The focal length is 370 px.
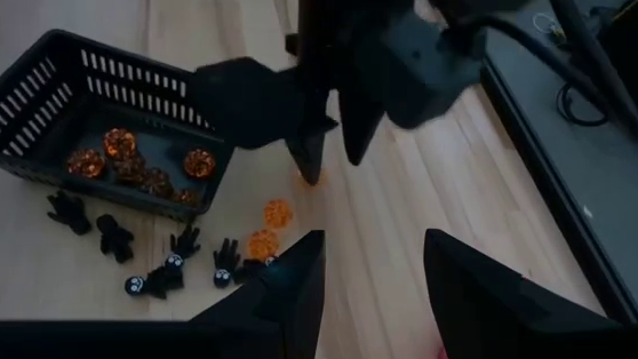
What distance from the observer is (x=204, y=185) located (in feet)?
0.979

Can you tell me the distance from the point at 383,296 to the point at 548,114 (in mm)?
1995

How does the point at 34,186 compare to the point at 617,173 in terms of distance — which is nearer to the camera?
the point at 34,186

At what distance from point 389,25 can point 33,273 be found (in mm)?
263

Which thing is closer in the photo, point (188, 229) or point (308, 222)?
point (188, 229)

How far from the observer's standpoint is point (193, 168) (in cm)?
29.5

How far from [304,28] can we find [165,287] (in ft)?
0.615

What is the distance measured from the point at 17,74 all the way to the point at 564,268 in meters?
0.474

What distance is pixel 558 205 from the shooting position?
373 millimetres

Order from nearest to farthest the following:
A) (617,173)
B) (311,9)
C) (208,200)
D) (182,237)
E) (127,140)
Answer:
(311,9), (208,200), (182,237), (127,140), (617,173)

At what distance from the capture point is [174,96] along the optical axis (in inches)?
11.93

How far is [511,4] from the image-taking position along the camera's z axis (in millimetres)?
150

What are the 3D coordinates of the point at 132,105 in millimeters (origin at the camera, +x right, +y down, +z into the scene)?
(-155, -61, 315)

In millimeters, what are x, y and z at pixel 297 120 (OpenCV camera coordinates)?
(-12, -33, 211)

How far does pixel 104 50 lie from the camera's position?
0.283 m

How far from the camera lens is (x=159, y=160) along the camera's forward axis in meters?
0.302

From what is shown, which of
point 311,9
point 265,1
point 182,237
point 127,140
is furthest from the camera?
point 265,1

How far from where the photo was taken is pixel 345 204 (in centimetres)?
32.4

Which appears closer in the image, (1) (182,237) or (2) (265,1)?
(1) (182,237)

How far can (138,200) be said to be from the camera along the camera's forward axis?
24.3 centimetres

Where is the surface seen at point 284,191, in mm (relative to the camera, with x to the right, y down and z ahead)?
(-29, 10, 316)

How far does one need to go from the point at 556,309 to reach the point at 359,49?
174 mm

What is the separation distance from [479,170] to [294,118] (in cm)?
25.8
